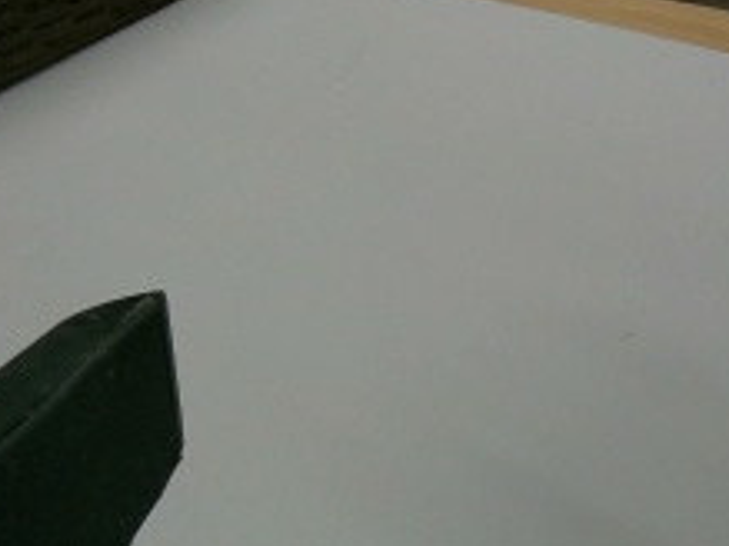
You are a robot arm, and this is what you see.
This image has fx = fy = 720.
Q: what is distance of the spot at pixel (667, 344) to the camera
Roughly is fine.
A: Somewhere near 10 inches.
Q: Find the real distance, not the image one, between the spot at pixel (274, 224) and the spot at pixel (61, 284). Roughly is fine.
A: About 4 inches apart.
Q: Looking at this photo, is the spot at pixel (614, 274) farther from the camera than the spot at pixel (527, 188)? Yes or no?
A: no
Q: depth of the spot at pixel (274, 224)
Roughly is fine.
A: Somewhere near 13 inches.
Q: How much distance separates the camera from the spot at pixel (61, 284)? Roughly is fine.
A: I'd estimate 13 inches.
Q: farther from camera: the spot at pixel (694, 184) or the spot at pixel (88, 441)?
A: The spot at pixel (694, 184) is more distant.
